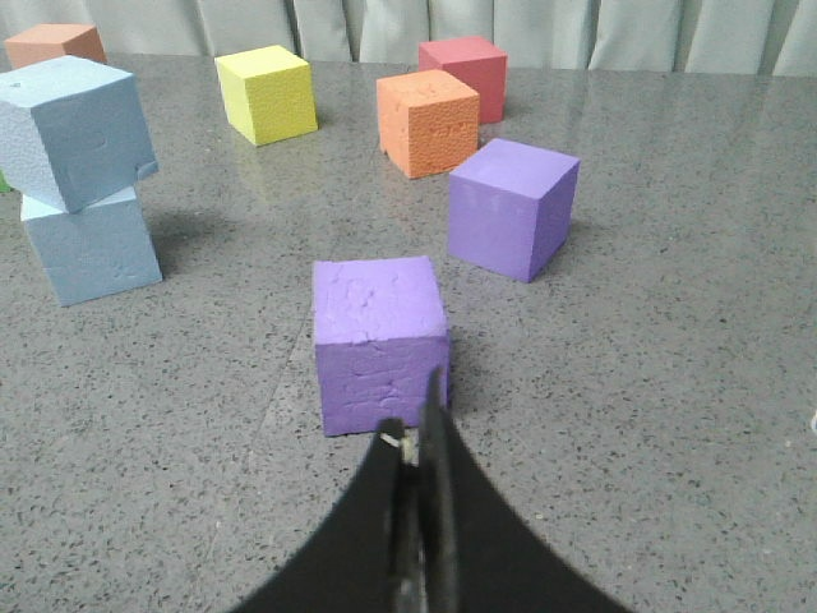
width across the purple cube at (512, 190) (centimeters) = 8.1
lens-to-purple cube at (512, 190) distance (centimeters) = 36.0
